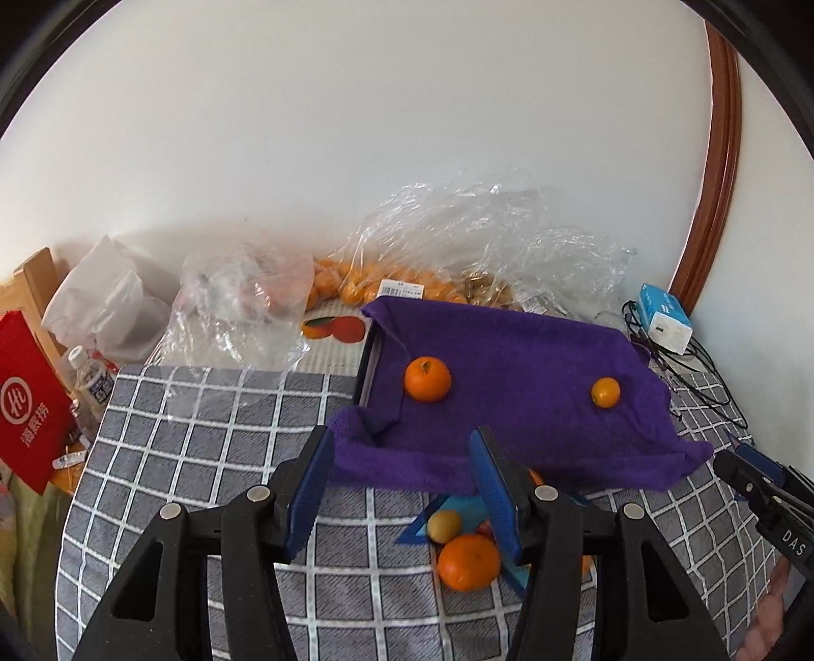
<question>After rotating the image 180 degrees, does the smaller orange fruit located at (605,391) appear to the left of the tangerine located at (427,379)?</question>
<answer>yes</answer>
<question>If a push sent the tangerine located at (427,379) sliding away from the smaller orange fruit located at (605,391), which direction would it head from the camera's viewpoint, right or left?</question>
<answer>left</answer>
